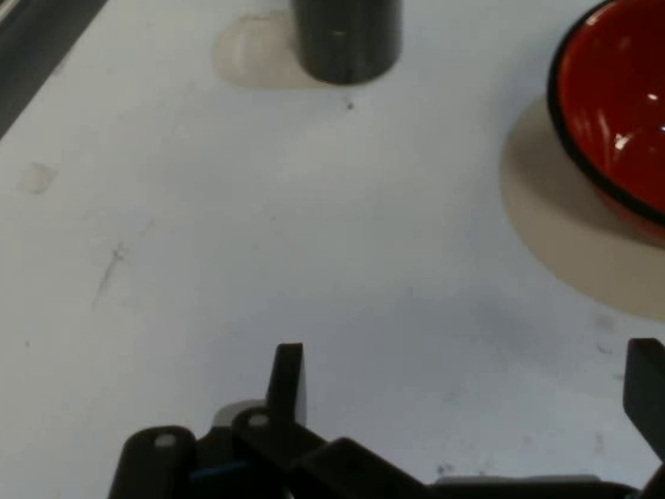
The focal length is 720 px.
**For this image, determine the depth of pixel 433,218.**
36.6 cm

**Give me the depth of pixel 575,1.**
43.7 cm

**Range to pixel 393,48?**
41.4 cm

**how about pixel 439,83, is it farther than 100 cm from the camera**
No

